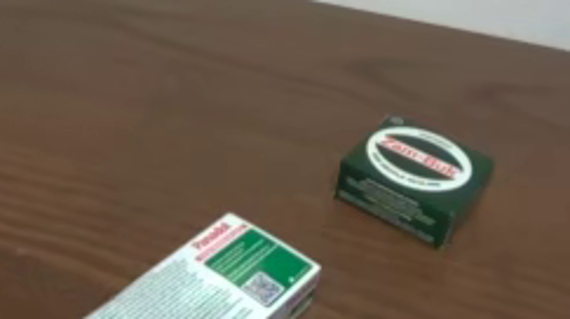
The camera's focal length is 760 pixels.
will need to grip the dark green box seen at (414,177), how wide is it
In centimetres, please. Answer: 6.5 centimetres
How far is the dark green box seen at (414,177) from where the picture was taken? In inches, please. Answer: 15.1 inches
